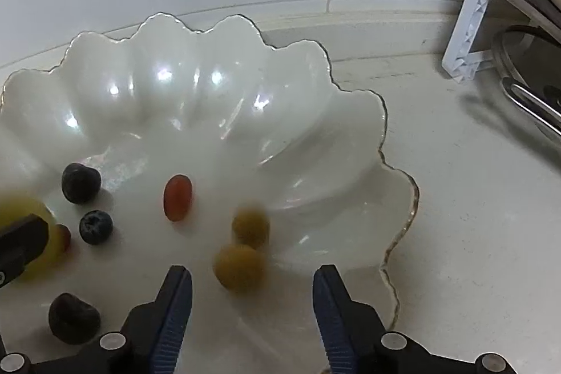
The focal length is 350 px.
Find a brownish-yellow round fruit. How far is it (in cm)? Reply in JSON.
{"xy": [239, 265], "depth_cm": 17.8}
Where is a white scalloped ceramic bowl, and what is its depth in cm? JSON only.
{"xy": [254, 120], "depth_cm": 24.4}
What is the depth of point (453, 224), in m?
0.22
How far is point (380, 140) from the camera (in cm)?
18.0
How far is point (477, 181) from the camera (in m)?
0.24
